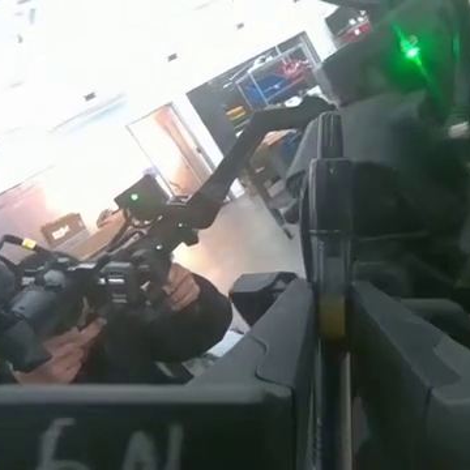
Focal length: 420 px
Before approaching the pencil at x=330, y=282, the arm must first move 0.2 centimeters left and 1.1 centimeters up.
